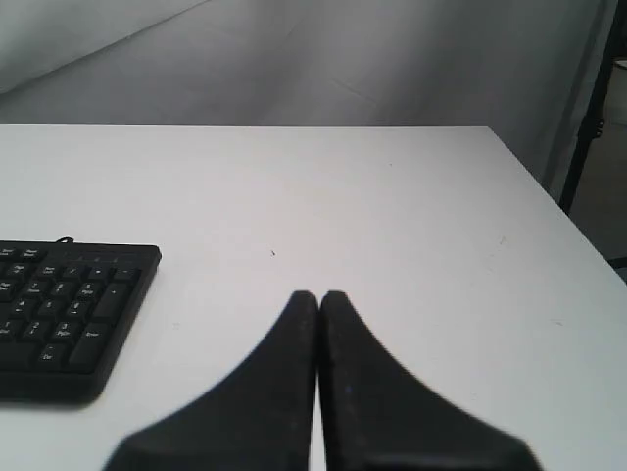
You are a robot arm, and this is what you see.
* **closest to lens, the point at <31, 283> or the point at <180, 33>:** the point at <31, 283>
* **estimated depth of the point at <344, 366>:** 8 cm
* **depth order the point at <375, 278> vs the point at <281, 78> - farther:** the point at <281, 78>
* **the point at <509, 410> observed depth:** 29 cm
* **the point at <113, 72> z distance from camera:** 83 cm
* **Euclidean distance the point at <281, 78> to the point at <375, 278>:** 53 cm
